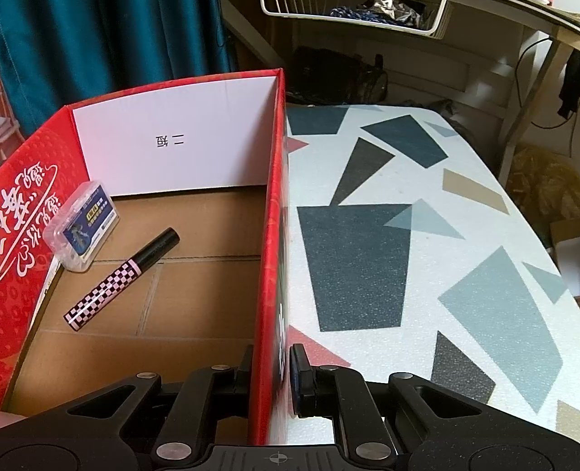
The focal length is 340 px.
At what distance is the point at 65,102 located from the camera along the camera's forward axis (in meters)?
0.50

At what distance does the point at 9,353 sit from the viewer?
0.19 metres

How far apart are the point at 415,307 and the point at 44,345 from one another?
12.19 inches

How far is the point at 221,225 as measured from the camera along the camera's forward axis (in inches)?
12.43

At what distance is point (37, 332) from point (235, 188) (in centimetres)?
24.4

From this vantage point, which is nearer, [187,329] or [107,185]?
[187,329]

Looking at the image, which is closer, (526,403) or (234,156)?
(526,403)

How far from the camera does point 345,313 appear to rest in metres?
0.25

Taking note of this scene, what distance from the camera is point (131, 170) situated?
33.0 cm

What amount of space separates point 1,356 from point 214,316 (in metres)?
0.18

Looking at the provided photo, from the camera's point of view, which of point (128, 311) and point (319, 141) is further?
point (319, 141)

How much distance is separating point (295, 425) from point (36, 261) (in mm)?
256

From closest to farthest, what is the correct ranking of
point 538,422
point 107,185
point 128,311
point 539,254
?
point 538,422
point 128,311
point 539,254
point 107,185

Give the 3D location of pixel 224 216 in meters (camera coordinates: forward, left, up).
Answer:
(0.324, 0.063, 0.018)

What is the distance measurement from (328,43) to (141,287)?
1104 millimetres

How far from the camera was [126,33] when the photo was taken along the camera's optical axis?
0.46 meters

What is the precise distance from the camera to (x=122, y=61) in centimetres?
49.7

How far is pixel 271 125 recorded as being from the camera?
310 mm

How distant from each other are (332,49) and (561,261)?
3.159 ft

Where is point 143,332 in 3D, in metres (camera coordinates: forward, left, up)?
(0.233, 0.112, -0.071)

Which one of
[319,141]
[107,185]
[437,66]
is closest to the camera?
[107,185]

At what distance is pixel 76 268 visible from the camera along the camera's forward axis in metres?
0.27

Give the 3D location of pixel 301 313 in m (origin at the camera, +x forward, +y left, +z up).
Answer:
(0.254, -0.009, -0.059)
